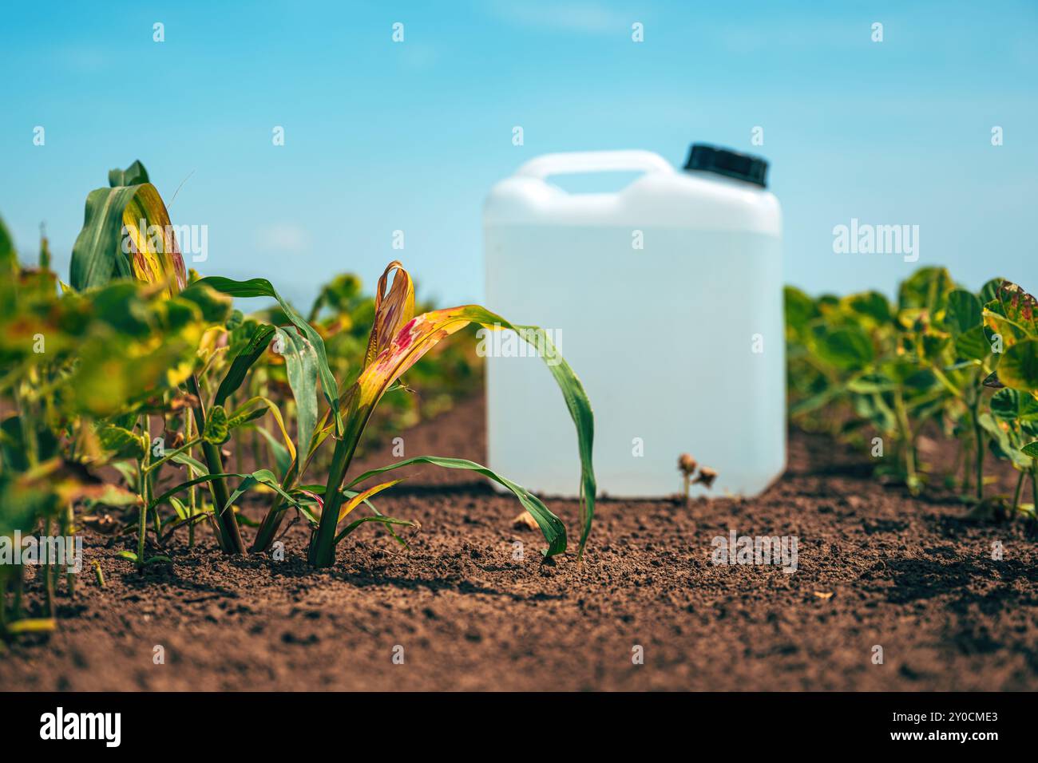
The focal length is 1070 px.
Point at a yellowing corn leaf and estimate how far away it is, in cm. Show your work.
Position in the image: (443, 328)
Opposite edges: (383, 349), (592, 428)
Apparent size = √((592 − 383)² + (428 − 349)²) = 223 px
Actual size ≈ 12.2 cm
Distance = focal length × actual size ÷ apparent size = 1070 × 12.2 ÷ 223 = 58.5 cm
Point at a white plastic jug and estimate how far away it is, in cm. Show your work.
Position in the image: (639, 324)
Opposite edges: (627, 152), (652, 496)
Apparent size = √((652 − 627)² + (496 − 152)²) = 345 px
Actual size ≈ 30.0 cm
Distance = focal length × actual size ÷ apparent size = 1070 × 30.0 ÷ 345 = 93.0 cm
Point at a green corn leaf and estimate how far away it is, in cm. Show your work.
Position in the image: (519, 491)
Opposite edges: (370, 470), (564, 527)
Apparent size = √((564 − 370)² + (527 − 470)²) = 202 px
Actual size ≈ 11.2 cm
Distance = focal length × actual size ÷ apparent size = 1070 × 11.2 ÷ 202 = 59.3 cm
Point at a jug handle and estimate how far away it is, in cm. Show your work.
Position in the image: (595, 163)
Opposite edges: (516, 171), (670, 163)
Apparent size = √((670 − 516)² + (171 − 163)²) = 154 px
Actual size ≈ 13.4 cm
Distance = focal length × actual size ÷ apparent size = 1070 × 13.4 ÷ 154 = 93.1 cm
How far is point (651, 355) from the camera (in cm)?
93.4
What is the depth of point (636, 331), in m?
0.93
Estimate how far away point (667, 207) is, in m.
0.92
